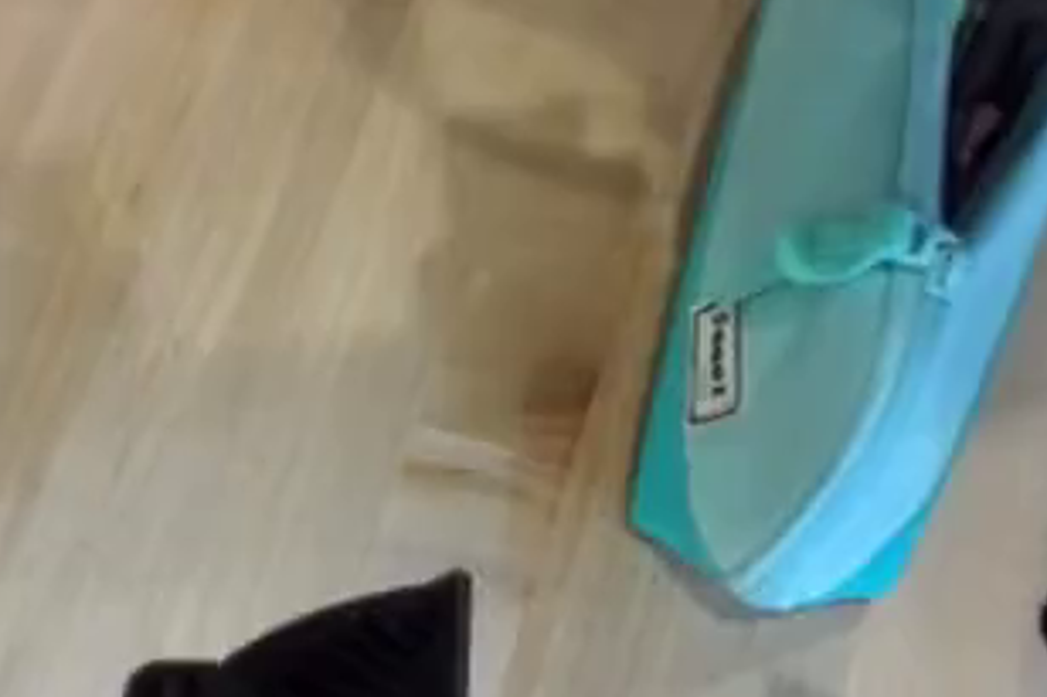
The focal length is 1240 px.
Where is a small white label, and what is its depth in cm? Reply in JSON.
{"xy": [718, 334], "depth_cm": 31.2}
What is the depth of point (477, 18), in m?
0.385
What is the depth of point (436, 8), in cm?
38.5
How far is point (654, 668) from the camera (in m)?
0.341
